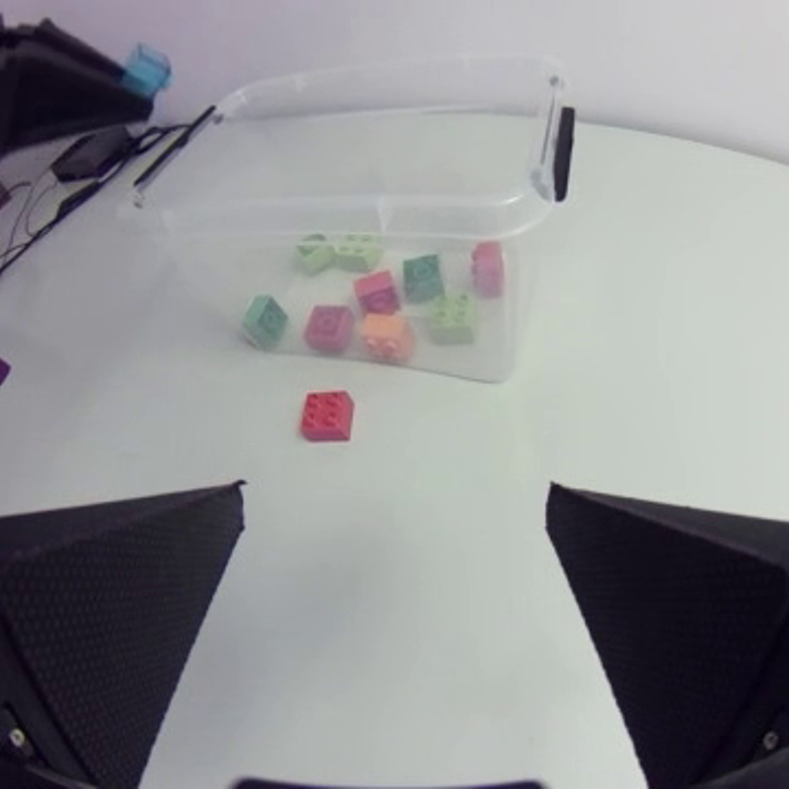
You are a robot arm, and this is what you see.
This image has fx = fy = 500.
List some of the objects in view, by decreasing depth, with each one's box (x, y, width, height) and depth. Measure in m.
light green toy brick: [243, 296, 44, 55]; 0.372 m
pink toy brick: [305, 305, 48, 48]; 0.348 m
pink toy brick: [300, 390, 53, 53]; 0.348 m
pink toy brick: [362, 313, 52, 49]; 0.337 m
light green toy brick: [430, 294, 48, 50]; 0.289 m
pink toy brick: [355, 270, 46, 43]; 0.284 m
light green toy brick: [296, 235, 39, 41]; 0.267 m
teal toy brick: [403, 254, 42, 48]; 0.257 m
light green toy brick: [333, 235, 48, 39]; 0.253 m
pink toy brick: [471, 241, 33, 57]; 0.232 m
clear plastic container: [125, 57, 447, 324]; 0.217 m

